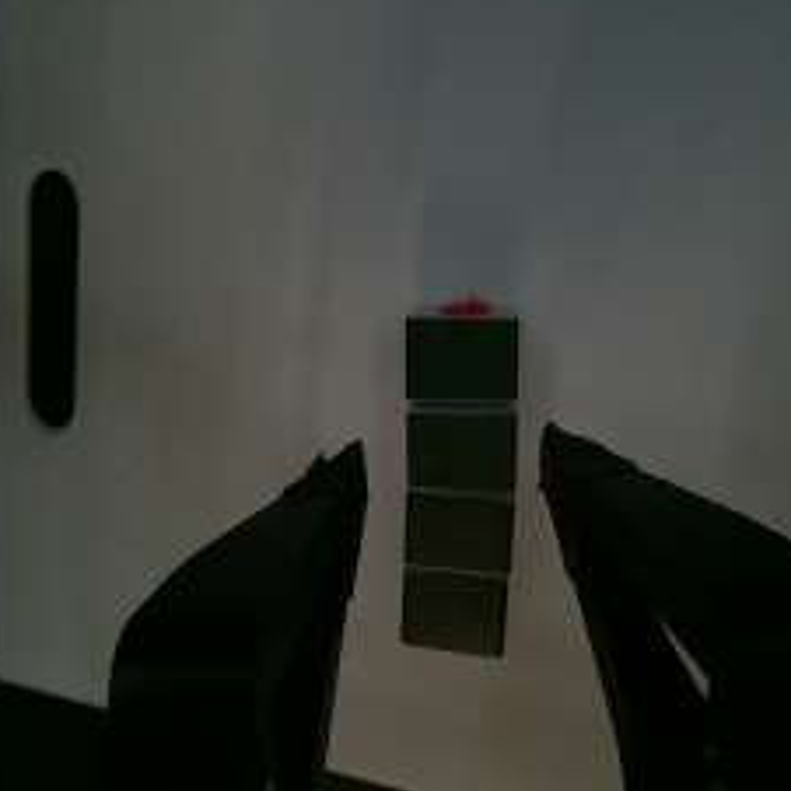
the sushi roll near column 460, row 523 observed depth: 7.1 in.
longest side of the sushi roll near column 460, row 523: 1.3 in.
